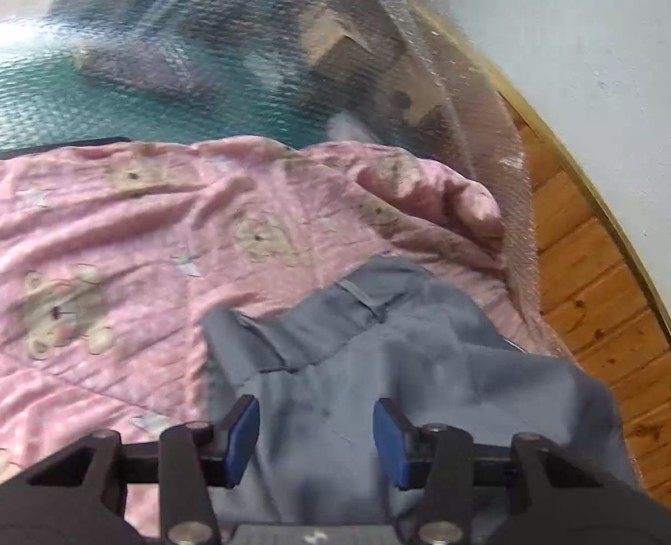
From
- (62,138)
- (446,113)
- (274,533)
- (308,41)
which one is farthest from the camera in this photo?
(446,113)

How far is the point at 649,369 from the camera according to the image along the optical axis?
22.17 inches

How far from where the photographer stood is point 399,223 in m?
0.50

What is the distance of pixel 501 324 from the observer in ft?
1.89

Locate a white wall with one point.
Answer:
(653, 68)

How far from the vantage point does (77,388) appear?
0.604ft

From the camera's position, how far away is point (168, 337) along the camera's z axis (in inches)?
9.46

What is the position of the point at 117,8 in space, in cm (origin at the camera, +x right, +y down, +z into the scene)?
(-24.1, -31.0, 36.7)

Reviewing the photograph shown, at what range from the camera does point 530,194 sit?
1.924 feet

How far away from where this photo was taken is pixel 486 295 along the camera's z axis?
596 millimetres

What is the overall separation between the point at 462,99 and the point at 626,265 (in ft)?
1.19

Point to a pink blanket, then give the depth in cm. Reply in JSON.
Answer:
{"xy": [48, 278], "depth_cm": 19.9}

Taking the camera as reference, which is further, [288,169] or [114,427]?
[288,169]

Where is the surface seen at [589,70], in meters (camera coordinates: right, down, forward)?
(0.397, -0.325, 0.520)

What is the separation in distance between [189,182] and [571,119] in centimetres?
57.0

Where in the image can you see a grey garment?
(370, 357)

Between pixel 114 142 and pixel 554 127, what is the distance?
607 mm

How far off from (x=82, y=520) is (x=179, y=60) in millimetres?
461

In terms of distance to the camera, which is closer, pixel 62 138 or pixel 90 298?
pixel 90 298

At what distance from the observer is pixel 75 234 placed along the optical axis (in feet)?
0.73
